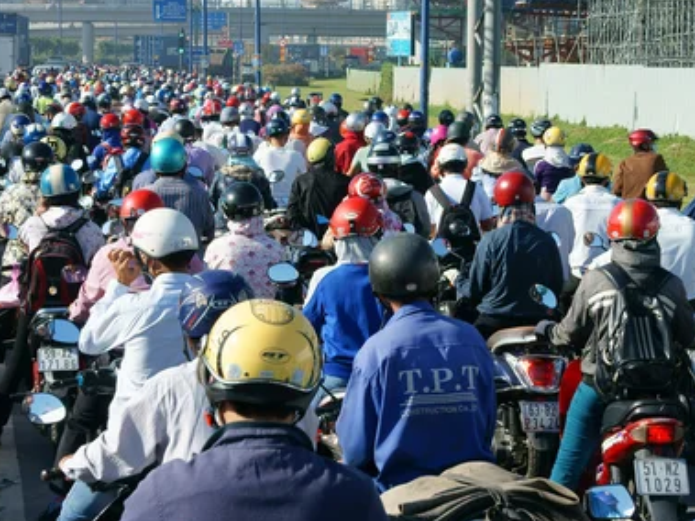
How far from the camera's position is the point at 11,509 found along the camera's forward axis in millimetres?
9183

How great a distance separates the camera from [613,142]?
1754 inches

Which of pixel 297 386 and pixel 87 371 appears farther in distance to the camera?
pixel 87 371

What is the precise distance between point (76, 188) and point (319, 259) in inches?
74.3

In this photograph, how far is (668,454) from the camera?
7.18 metres

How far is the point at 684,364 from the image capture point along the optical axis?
7732 millimetres

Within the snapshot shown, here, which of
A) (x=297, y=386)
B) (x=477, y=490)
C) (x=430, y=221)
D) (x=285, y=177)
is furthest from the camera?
(x=285, y=177)

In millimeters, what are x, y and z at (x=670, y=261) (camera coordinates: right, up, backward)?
(1967, -6, -10181)

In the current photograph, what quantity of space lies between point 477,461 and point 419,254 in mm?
988

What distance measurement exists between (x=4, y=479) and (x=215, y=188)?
5934mm

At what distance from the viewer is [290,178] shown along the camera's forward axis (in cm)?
1695

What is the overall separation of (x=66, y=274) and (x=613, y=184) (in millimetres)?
6595

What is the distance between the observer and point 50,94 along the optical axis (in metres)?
33.5

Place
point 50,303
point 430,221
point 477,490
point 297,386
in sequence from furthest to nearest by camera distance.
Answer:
point 430,221, point 50,303, point 477,490, point 297,386

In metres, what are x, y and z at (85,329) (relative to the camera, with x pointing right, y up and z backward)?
(-1.12, -0.29, -7.15)

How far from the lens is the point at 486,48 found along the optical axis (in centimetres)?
2420

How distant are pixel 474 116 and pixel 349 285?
17009mm

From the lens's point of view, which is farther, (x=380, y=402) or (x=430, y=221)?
(x=430, y=221)

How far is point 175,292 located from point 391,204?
19.1 ft

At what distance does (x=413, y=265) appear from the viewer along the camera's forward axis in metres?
6.44

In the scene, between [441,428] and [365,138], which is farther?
[365,138]

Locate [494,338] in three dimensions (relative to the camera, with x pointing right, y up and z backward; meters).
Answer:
(0.79, -0.42, -8.96)

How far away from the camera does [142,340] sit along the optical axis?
686cm
